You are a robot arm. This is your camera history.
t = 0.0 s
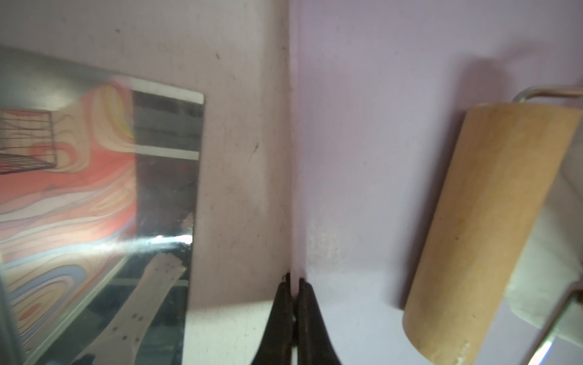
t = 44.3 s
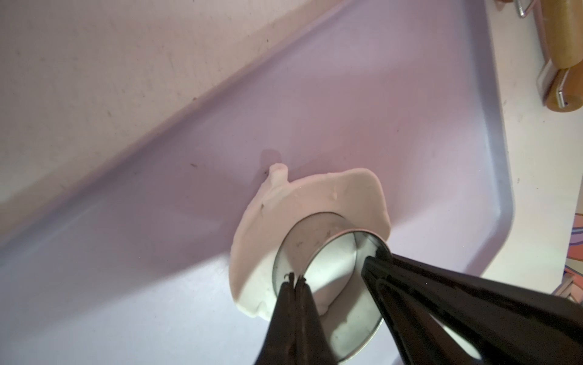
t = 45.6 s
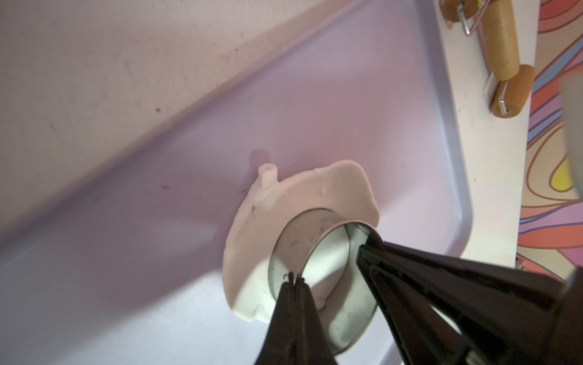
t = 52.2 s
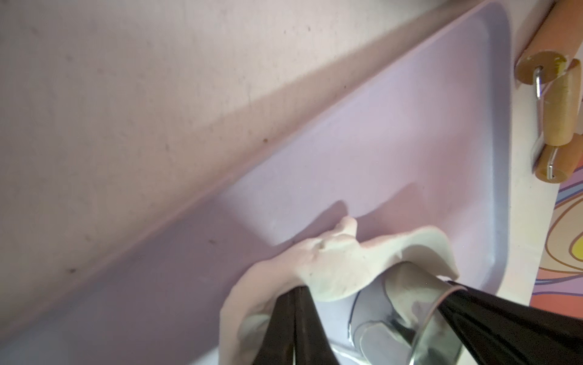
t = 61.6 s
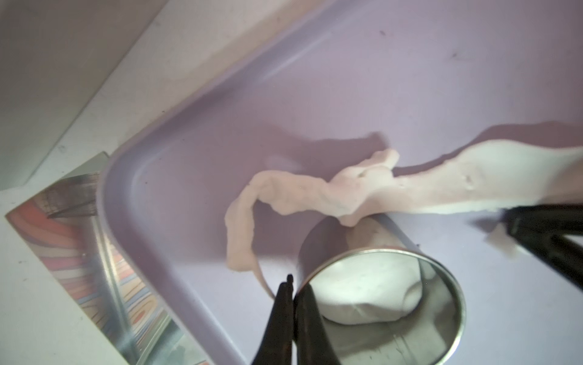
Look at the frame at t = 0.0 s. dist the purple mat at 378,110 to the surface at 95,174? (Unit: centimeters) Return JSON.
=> {"result_cm": 10.7}
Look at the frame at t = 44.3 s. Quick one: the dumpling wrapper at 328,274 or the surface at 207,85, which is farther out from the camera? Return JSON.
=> {"result": "dumpling wrapper at 328,274"}
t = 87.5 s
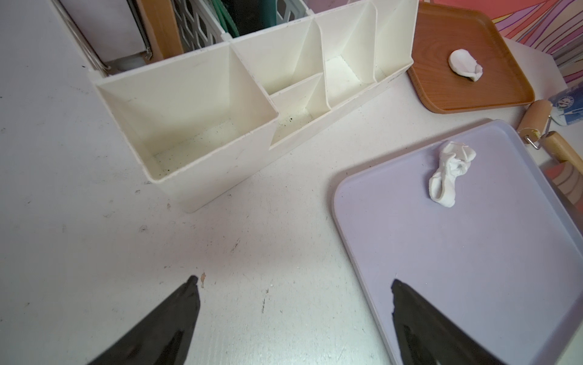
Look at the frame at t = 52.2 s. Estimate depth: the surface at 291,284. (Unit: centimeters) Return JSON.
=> {"result_cm": 9.0}
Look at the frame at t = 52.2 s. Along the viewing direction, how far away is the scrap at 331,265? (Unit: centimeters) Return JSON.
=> {"result_cm": 10.0}
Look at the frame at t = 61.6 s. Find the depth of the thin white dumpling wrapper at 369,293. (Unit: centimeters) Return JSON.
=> {"result_cm": 10.8}
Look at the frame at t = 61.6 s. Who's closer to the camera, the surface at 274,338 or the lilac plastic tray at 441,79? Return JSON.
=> {"result": "surface at 274,338"}
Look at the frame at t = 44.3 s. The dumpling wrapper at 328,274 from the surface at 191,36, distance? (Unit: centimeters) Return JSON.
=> {"result_cm": 13.5}
